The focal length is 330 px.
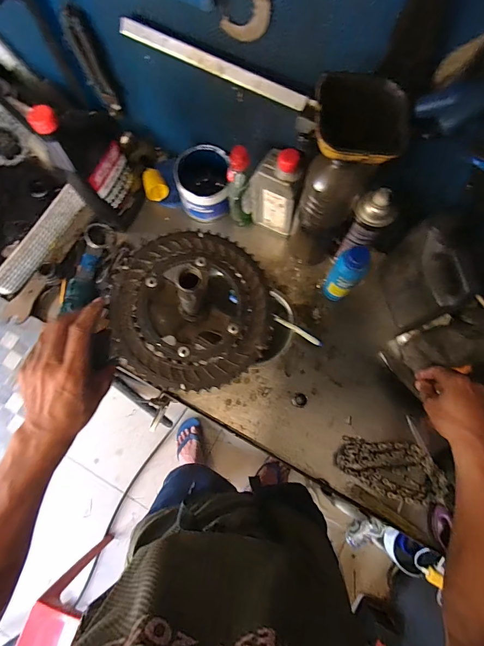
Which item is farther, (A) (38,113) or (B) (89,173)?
(B) (89,173)

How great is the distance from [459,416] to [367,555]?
111.9 cm

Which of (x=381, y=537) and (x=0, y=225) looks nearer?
(x=0, y=225)

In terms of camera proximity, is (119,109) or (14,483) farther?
(119,109)

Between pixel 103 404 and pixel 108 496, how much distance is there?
360mm

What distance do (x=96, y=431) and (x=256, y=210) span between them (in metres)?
1.18

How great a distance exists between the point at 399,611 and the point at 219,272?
128.7 centimetres

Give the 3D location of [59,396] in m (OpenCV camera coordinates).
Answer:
(-0.188, 0.076, 0.344)

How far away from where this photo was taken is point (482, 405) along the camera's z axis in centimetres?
43.6

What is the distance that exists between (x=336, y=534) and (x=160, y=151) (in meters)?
1.38

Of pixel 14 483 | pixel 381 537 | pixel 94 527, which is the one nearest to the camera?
pixel 14 483

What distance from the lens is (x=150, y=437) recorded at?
1.38 meters

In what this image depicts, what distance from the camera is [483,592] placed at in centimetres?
34.3

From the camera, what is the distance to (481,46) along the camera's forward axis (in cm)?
29.5

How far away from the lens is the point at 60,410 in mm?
347

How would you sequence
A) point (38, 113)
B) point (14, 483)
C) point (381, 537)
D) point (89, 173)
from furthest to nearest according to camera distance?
point (381, 537), point (89, 173), point (38, 113), point (14, 483)

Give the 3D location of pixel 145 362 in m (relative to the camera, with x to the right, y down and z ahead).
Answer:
(-0.111, 0.045, 0.384)

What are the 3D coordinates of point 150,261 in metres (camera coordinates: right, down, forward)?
(-0.110, -0.074, 0.403)

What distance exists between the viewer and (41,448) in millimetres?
352

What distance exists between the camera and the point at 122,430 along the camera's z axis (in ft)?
4.55

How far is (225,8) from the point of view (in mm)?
382

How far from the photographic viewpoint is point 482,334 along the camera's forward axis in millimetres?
525

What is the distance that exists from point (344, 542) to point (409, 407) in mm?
951
